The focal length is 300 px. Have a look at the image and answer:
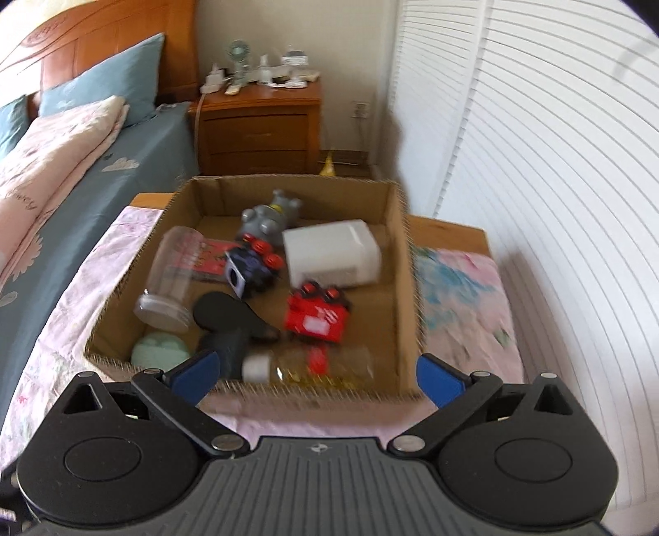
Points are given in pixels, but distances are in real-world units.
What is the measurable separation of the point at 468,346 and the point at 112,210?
2.481 ft

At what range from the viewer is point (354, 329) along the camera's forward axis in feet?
0.896

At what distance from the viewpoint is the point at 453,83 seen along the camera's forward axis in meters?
0.608

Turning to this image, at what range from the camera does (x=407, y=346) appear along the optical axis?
0.731 ft

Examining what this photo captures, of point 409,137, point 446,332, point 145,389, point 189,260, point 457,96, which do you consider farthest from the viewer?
point 409,137

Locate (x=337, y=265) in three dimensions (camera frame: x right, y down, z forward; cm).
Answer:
(1.6, -1.6, 27.5)

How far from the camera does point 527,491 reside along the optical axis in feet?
0.117

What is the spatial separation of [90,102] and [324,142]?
1.121 metres

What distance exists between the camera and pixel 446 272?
342 mm

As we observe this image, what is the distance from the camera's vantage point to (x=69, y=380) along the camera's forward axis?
0.239 meters

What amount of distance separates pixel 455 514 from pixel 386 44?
4.894 feet

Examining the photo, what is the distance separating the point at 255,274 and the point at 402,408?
0.167 m

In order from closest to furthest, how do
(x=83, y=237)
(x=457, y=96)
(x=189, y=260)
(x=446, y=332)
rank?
(x=189, y=260), (x=446, y=332), (x=83, y=237), (x=457, y=96)

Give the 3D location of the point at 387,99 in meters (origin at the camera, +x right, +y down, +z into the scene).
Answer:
(0.316, -0.861, 1.235)

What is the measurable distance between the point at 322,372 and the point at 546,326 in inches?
14.48

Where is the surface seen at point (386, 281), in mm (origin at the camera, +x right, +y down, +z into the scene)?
(68, -1, 308)

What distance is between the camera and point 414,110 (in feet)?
3.088

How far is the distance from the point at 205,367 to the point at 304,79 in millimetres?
1264

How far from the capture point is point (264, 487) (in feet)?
0.144

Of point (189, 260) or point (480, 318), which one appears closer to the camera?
point (189, 260)

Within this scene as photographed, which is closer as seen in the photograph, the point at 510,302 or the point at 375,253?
the point at 375,253

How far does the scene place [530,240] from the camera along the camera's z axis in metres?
0.400

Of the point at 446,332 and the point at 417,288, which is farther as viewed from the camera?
the point at 446,332
